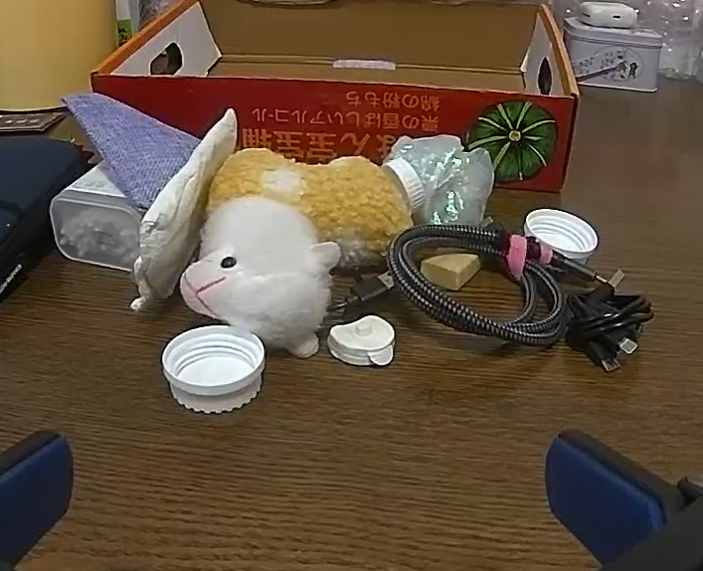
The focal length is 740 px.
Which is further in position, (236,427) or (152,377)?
(152,377)

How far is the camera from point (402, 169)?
372 millimetres

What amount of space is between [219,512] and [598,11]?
681 mm

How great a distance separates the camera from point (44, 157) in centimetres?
39.4

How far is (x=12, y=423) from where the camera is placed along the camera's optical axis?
0.273 m

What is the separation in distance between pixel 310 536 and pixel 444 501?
0.048 metres

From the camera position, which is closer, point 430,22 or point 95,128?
point 95,128

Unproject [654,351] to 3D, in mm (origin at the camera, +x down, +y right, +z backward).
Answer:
(32, 142, -326)

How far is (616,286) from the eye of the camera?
0.376 meters

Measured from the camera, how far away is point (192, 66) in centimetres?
62.8

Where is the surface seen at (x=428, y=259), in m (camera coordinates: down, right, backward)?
(-0.013, 0.039, -0.372)

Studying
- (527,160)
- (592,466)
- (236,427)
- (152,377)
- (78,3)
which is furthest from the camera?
(78,3)

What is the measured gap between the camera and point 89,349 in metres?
0.319

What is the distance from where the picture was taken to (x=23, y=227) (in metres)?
0.360

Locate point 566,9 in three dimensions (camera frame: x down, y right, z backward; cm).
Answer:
(-31.1, 24.7, -77.9)

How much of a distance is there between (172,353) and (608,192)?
1.083 feet

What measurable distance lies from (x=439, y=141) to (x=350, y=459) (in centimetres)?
20.1

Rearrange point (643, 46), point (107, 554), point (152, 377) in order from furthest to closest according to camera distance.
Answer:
point (643, 46) → point (152, 377) → point (107, 554)

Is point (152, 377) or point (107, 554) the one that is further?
point (152, 377)

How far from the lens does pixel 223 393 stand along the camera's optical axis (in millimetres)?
279

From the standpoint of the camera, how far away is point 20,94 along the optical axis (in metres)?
0.622

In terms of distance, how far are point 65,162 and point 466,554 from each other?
0.302m

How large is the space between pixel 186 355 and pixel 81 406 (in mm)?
49
